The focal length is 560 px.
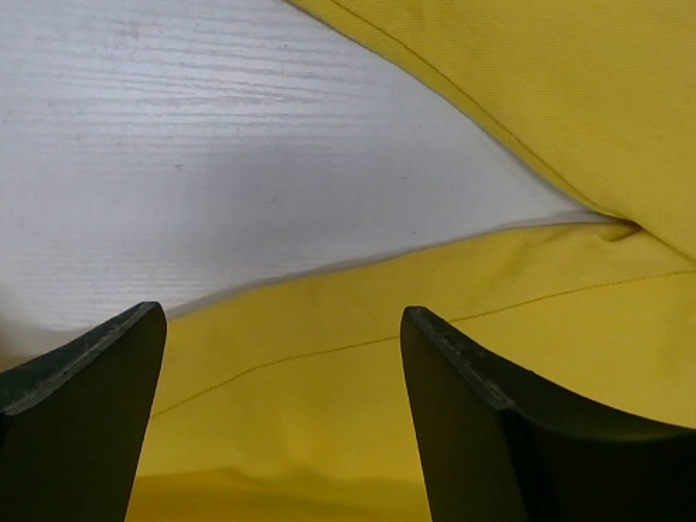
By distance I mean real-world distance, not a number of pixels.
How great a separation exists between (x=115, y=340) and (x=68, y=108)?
0.524ft

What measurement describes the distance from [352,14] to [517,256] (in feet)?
0.439

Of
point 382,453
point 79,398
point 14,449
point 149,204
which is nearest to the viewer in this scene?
point 14,449

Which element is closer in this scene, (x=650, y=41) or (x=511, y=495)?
(x=511, y=495)

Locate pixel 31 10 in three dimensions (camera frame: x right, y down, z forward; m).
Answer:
(-0.132, -0.105, 0.217)

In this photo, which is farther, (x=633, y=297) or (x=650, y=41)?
(x=633, y=297)

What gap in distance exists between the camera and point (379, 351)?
0.876 feet

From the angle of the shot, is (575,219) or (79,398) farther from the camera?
(575,219)

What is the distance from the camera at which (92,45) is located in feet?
0.735

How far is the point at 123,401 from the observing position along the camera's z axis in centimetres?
11.6

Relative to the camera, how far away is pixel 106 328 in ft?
0.391

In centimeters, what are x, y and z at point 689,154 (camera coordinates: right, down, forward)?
(15.4, -4.8, 26.1)

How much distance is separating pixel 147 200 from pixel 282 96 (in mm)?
76

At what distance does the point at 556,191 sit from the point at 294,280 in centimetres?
13.2

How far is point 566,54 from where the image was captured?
0.819 ft

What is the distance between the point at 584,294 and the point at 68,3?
270mm

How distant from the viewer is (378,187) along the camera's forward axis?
0.842 feet

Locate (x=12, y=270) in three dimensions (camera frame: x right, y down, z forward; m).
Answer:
(-0.152, 0.005, 0.237)

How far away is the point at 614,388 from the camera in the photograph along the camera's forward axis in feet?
0.964

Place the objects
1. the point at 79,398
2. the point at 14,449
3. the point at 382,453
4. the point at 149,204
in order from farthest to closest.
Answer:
the point at 382,453 > the point at 149,204 > the point at 79,398 > the point at 14,449

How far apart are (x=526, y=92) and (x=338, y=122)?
8.5 centimetres

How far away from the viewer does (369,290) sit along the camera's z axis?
0.861ft

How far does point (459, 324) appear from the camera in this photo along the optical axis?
27.3 cm
